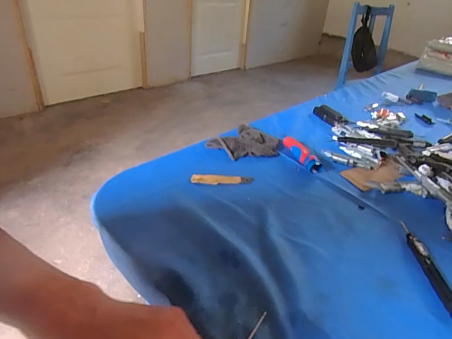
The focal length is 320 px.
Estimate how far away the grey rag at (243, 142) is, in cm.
72.2
